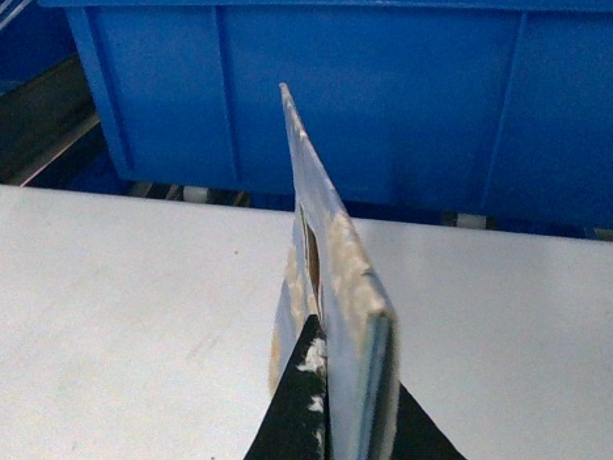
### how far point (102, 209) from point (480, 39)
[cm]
That's roughly 27.2 centimeters.

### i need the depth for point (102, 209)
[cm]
Somewhere near 36.8 centimeters.

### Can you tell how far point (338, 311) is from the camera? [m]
About 0.077 meters.

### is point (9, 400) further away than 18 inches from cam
No

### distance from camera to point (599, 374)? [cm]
Somewhere near 26.4 centimeters.

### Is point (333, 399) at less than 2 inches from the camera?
No

